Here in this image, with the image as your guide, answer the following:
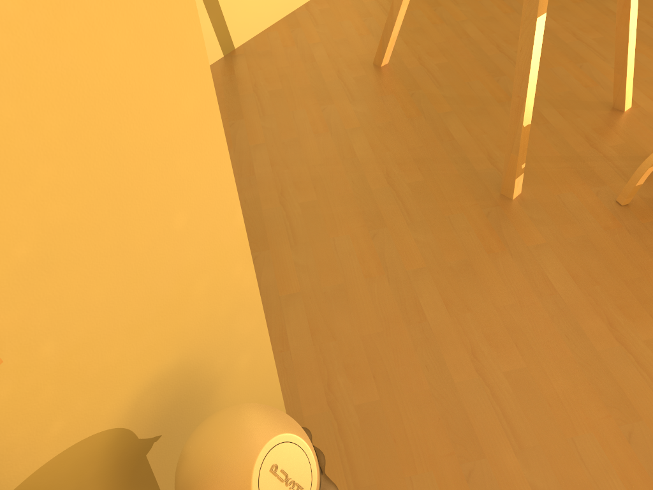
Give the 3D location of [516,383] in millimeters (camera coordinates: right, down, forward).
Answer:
(477, 348, 1418)

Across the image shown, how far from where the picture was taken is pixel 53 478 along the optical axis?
0.77 meters

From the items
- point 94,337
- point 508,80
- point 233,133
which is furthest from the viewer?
point 508,80

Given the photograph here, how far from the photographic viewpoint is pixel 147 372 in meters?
0.87

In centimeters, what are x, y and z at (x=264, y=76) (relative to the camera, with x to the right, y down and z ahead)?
(-29, -78, 262)

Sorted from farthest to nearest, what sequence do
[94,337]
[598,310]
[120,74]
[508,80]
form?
1. [508,80]
2. [598,310]
3. [94,337]
4. [120,74]

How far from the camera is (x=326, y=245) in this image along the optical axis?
5.93ft

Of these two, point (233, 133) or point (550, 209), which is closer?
point (550, 209)

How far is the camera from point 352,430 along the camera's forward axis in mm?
1355

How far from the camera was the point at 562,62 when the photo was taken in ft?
8.37

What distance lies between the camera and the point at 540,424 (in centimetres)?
134

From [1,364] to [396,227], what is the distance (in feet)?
4.47

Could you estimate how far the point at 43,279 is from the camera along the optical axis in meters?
0.65

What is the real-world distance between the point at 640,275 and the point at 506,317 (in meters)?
0.44

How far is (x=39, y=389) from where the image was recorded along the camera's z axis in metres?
0.70

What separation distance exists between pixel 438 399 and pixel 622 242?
82 cm

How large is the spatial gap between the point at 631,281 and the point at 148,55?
149cm

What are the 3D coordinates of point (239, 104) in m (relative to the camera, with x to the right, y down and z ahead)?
(-0.38, -0.61, 2.46)

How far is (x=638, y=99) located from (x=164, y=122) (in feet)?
7.23

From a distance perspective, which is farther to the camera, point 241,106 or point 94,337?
point 241,106

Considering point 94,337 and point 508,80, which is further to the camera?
point 508,80

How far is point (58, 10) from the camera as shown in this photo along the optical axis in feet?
1.81

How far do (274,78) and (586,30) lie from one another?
1.54 meters
